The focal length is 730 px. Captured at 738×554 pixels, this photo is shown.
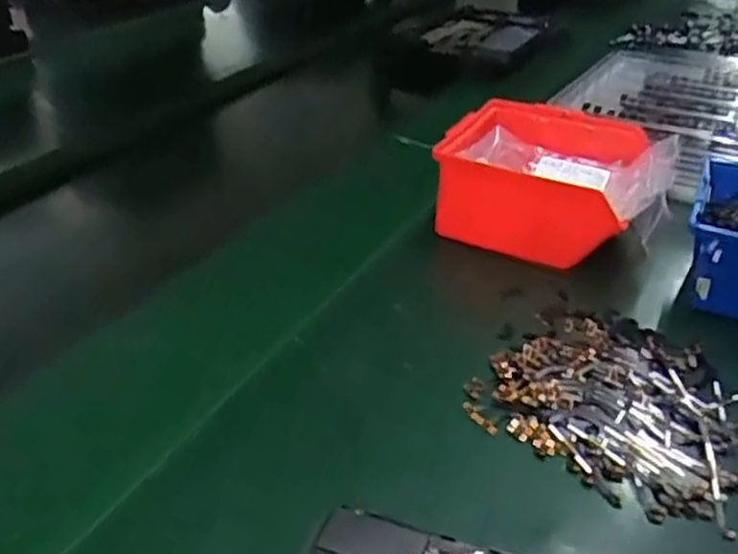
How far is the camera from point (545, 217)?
469mm

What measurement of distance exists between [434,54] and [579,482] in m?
0.587

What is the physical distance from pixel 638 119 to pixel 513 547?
38.1cm

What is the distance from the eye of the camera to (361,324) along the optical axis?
44.0 cm

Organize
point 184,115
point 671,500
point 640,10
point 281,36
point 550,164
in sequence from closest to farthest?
point 671,500 < point 550,164 < point 640,10 < point 184,115 < point 281,36

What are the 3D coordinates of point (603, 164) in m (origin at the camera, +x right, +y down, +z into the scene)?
(0.170, -0.082, 0.533)

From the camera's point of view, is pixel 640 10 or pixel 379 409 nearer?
pixel 379 409

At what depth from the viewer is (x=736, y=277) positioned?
16.19 inches

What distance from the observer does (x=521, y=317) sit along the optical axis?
44.3 cm

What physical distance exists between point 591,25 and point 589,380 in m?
0.646

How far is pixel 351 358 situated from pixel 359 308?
0.187 ft

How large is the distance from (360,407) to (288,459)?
4.9cm

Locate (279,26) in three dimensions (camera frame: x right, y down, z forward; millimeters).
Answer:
(-160, -448, 1312)

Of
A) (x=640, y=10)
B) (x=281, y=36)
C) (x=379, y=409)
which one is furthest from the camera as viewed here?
(x=281, y=36)

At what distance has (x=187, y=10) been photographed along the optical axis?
1.077m

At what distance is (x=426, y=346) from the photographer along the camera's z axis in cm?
42.6

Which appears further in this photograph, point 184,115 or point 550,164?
point 184,115

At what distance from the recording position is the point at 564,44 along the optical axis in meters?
0.882

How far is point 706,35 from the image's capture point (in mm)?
848

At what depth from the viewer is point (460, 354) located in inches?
16.47

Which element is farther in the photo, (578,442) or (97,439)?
(97,439)

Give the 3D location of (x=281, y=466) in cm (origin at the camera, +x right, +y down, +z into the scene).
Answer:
(-4.3, 9.3, 36.1)
